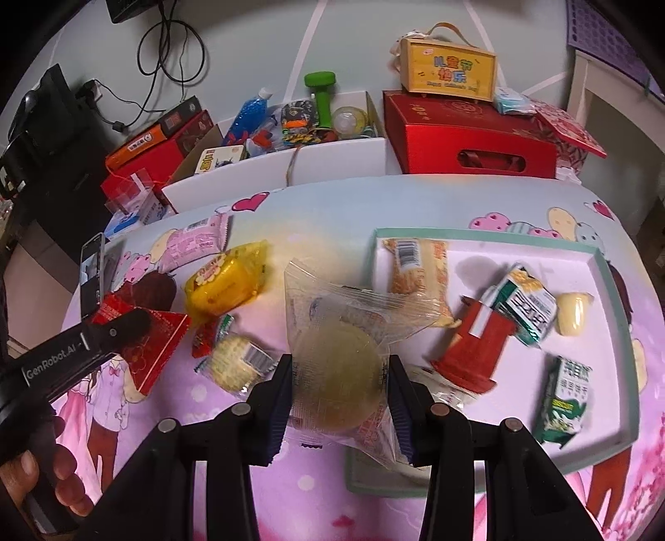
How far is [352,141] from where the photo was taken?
0.325 meters

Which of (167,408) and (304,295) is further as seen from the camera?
(167,408)

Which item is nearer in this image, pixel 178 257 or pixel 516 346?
pixel 516 346

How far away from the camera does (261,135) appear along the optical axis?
461 millimetres

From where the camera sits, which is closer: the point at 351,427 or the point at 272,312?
the point at 351,427

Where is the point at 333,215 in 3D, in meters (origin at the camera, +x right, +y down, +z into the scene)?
(-0.003, -0.094, 0.301)

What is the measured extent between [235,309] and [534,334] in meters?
0.284

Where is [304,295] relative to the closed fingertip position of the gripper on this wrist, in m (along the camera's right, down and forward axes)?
(-0.019, -0.035, 0.013)

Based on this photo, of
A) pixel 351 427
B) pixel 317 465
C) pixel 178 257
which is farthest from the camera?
pixel 178 257

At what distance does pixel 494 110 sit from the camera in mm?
367

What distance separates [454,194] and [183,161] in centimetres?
53.0

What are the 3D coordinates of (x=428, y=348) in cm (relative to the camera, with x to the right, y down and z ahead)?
(7.7, 4.6, 20.2)

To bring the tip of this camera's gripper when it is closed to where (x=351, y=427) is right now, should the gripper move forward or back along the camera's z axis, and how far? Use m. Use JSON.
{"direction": "back", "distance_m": 0.019}

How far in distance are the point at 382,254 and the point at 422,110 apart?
33.8 centimetres

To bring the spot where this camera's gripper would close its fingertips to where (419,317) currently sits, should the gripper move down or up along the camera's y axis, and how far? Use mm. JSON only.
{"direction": "up", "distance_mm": 23}

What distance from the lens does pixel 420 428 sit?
0.071 m

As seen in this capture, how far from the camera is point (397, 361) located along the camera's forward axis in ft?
0.366

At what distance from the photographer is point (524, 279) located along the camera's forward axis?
0.188 meters

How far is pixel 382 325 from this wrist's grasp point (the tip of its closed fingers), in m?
0.030

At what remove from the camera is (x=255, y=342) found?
230 millimetres

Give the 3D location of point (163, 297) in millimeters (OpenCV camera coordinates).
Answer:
(-223, 5, 276)

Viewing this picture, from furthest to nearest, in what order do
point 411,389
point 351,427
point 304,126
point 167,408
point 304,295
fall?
point 304,126 → point 167,408 → point 304,295 → point 351,427 → point 411,389

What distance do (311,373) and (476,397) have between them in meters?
0.144

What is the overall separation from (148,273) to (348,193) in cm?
31.7

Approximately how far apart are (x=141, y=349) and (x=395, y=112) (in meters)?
0.515

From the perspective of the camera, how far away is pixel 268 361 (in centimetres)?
20.6

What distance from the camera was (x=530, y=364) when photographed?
17.3 centimetres
